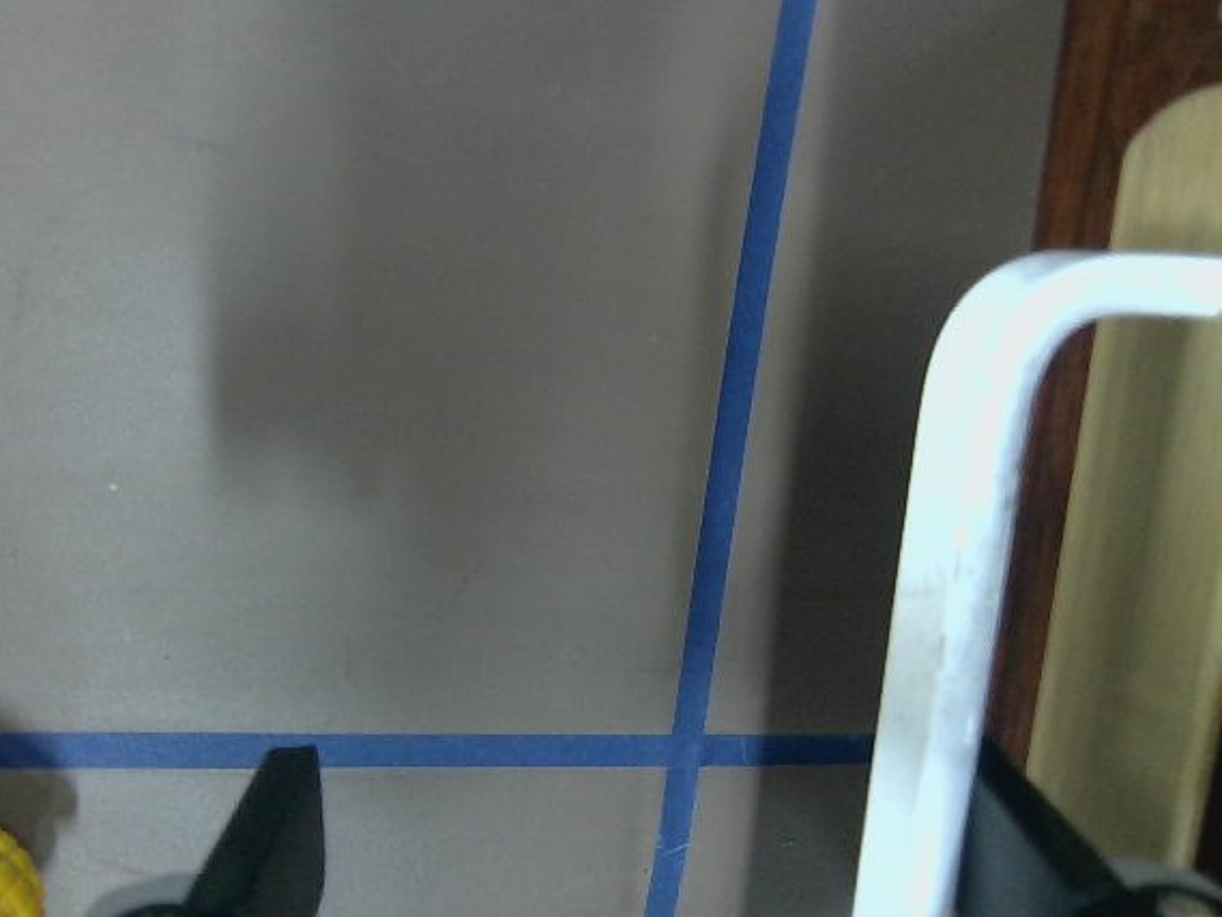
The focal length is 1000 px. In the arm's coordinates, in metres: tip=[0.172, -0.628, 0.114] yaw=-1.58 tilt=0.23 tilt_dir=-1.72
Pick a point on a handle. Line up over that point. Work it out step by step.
Handle: at (943, 531)
Going straight down, the gripper lands at: (491, 558)
Error right in the image ≈ 0.035 m
Error up in the image ≈ 0.044 m
Image right, in the arm's axes = (cos(yaw), sin(yaw)) = (cos(-1.58), sin(-1.58)) = (-0.009, -1.000)
Image up, in the arm's axes = (-sin(yaw), cos(yaw)) = (1.000, -0.009)
Move = error right · image right + error up · image up = 0.035 · (-0.009, -1.000) + 0.044 · (1.000, -0.009) = (0.044, -0.035) m
Goal = tip + move = (0.172, -0.628) + (0.044, -0.035) = (0.216, -0.663) m
Length of the move = √(0.044² + (-0.035)²) = 0.056 m
Lined up already (within 0.02 m)? 0.056 ≥ 0.02, so no
